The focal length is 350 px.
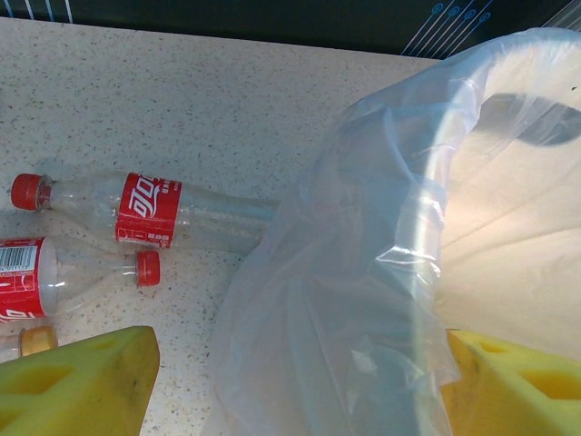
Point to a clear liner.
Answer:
(345, 301)

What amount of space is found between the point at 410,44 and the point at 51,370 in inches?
26.42

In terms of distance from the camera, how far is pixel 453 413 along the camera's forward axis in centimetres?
8.3

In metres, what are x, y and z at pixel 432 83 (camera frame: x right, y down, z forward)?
(0.051, -0.048, 0.126)

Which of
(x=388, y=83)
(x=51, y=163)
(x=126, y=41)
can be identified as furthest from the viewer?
(x=388, y=83)

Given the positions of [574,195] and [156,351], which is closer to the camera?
[156,351]

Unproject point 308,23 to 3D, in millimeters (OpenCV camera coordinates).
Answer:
(25, -275, 497)

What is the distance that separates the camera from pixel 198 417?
30.0 centimetres

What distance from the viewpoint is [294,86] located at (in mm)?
485

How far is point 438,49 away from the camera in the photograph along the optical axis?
631mm

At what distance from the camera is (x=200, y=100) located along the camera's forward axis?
42.1 centimetres

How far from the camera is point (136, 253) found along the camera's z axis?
0.298m

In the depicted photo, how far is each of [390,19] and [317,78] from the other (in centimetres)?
15.4

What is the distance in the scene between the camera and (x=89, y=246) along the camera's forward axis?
0.289 m

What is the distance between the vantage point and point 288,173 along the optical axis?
0.428 meters

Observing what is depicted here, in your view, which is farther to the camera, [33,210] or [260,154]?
[260,154]

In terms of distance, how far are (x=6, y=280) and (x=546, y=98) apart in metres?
0.335

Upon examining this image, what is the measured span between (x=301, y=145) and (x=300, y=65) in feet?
0.450
